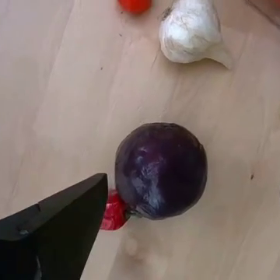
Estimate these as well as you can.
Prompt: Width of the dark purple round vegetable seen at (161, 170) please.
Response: 6.1 centimeters

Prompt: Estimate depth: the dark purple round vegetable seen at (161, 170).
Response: 15.6 centimeters

